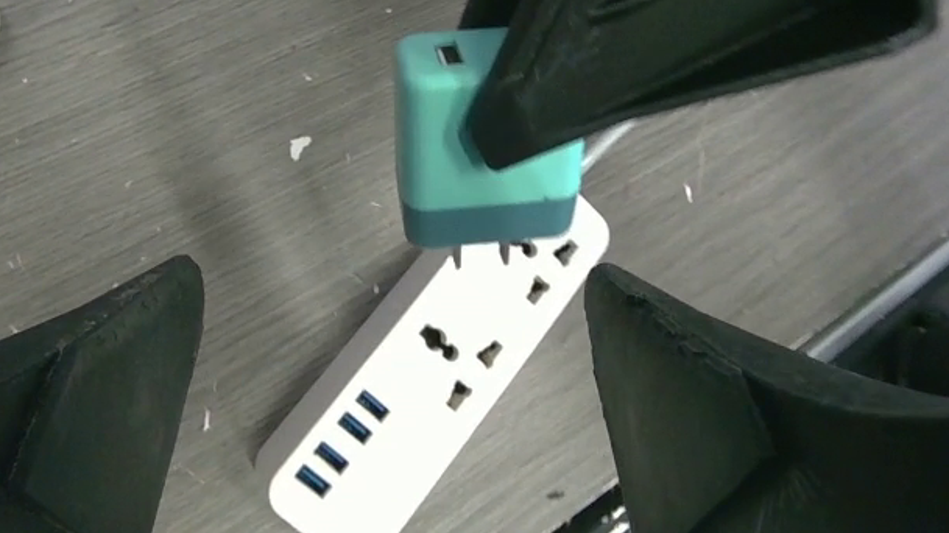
Question: left or right to line up w/ the teal USB plug located at column 469, row 204?
Answer: right

Question: How far across, left or right, is the white power strip located at column 360, row 451 from the jaws? Use centimetres.
Answer: left: 1.2cm

